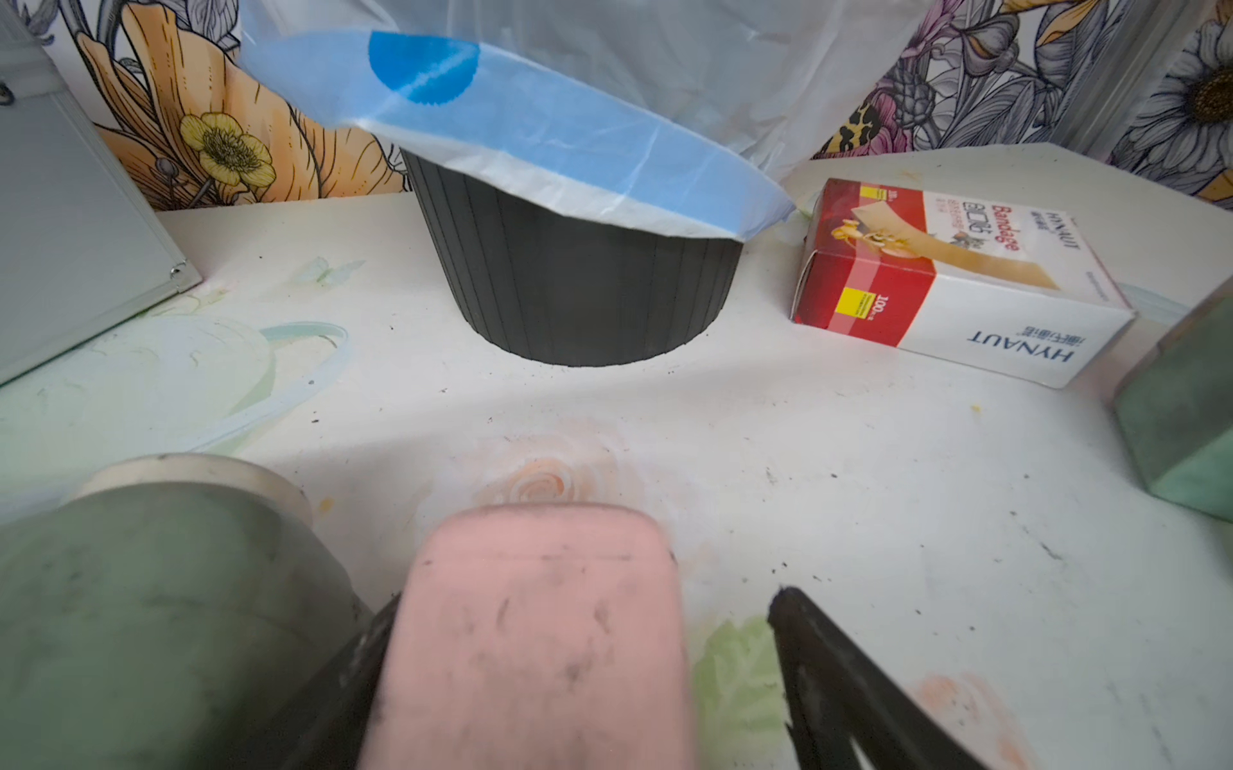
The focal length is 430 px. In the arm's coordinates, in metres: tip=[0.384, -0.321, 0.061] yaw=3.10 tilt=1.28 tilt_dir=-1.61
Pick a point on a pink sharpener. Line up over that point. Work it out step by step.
Pink sharpener: at (534, 633)
Spot straight below the gripper: (603, 617)
Gap right in the image ~ -0.012 m
Gap up in the image ~ -0.010 m
Image right, in the arm's axes = (cos(yaw), sin(yaw)) = (cos(3.10), sin(3.10)) = (-0.999, 0.042)
Image up, in the arm's axes = (-sin(yaw), cos(yaw)) = (-0.042, -0.999)
Move = gap right * image right + gap up * image up = -0.012 * (-0.999, 0.042) + (-0.010) * (-0.042, -0.999) = (0.012, 0.009) m
New position = tip + move = (0.384, -0.321) + (0.012, 0.009) = (0.396, -0.312) m
Length of the move = sqrt(0.012**2 + 0.009**2) = 0.015 m
Lined up already (within 0.02 m)? 0.015 < 0.02, so yes
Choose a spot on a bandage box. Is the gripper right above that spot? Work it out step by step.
Bandage box: at (961, 280)
Spot straight below the gripper: (603, 617)
Gap right in the image ~ 0.171 m
Gap up in the image ~ 0.144 m
Image right, in the arm's axes = (cos(yaw), sin(yaw)) = (cos(3.10), sin(3.10)) = (-0.999, 0.042)
Image up, in the arm's axes = (-sin(yaw), cos(yaw)) = (-0.042, -0.999)
Move = gap right * image right + gap up * image up = 0.171 * (-0.999, 0.042) + 0.144 * (-0.042, -0.999) = (-0.177, -0.137) m
New position = tip + move = (0.384, -0.321) + (-0.177, -0.137) = (0.207, -0.458) m
Length of the move = sqrt((-0.177)**2 + (-0.137)**2) = 0.224 m
Lined up (within 0.02 m)? 0.224 >= 0.02, so no
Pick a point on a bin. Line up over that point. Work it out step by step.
Bin: at (579, 287)
Spot straight below the gripper: (603, 617)
Gap right in the image ~ -0.011 m
Gap up in the image ~ 0.132 m
Image right, in the arm's axes = (cos(yaw), sin(yaw)) = (cos(3.10), sin(3.10)) = (-0.999, 0.042)
Image up, in the arm's axes = (-sin(yaw), cos(yaw)) = (-0.042, -0.999)
Move = gap right * image right + gap up * image up = -0.011 * (-0.999, 0.042) + 0.132 * (-0.042, -0.999) = (0.005, -0.132) m
New position = tip + move = (0.384, -0.321) + (0.005, -0.132) = (0.389, -0.453) m
Length of the move = sqrt(0.005**2 + (-0.132)**2) = 0.132 m
Lined up already (within 0.02 m)? 0.132 >= 0.02, so no
